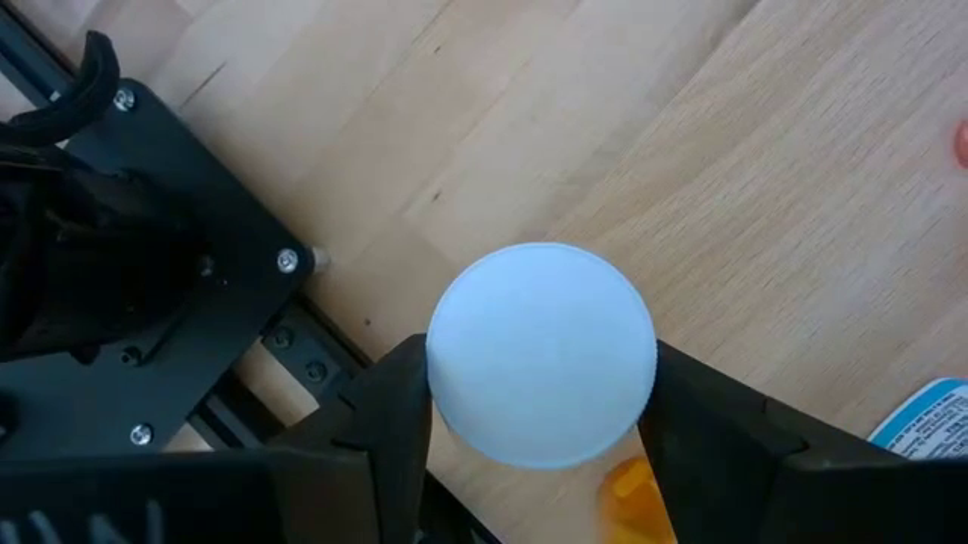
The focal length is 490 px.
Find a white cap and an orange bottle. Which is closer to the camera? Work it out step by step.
White cap: at (542, 333), depth ≈ 9.4 cm
Orange bottle: at (643, 514), depth ≈ 15.8 cm
Depths: 9.4 < 15.8
Closer: white cap
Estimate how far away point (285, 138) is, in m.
0.23
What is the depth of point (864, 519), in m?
0.05
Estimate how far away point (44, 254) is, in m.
0.15
